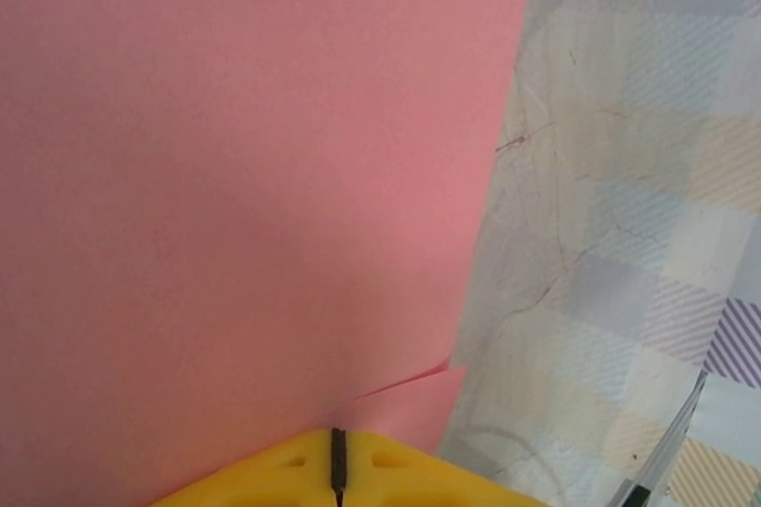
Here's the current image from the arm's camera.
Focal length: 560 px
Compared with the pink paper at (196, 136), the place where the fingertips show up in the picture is lower.
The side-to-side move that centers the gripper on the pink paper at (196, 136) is 1.5 cm left.
